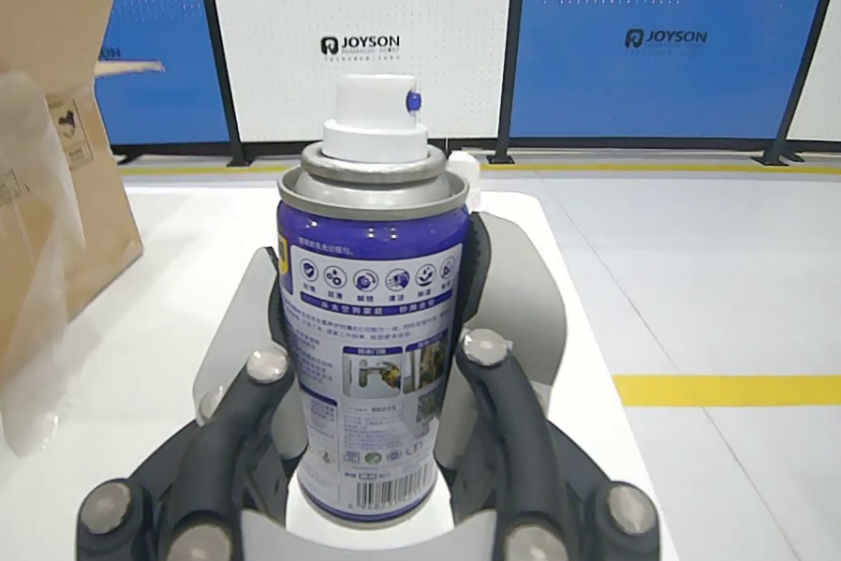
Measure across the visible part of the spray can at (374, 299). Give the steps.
Physical size ~ 4.2 cm
Opposite edges: (282, 299), (455, 299)
Apparent size = 455 - 282 = 173 px
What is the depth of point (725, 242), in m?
1.582
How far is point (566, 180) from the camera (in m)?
2.087
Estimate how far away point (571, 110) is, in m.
2.357
